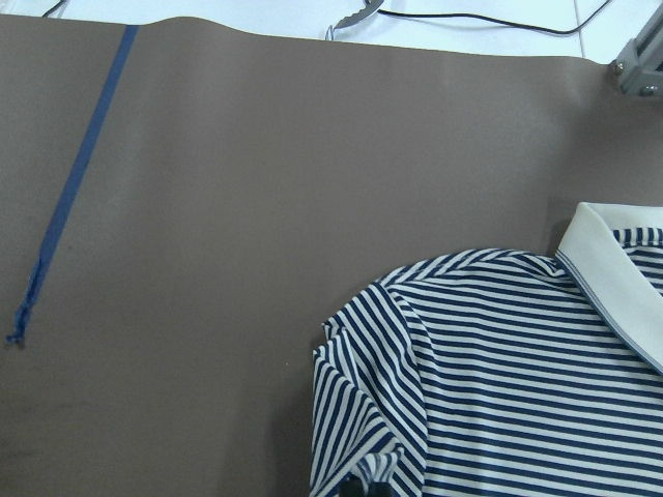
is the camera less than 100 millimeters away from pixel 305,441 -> no
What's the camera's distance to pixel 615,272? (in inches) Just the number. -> 11.3
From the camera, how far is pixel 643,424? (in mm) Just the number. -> 261
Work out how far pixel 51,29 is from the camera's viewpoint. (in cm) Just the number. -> 37.1
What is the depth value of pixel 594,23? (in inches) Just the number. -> 20.7
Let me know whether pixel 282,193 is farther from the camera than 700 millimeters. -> no
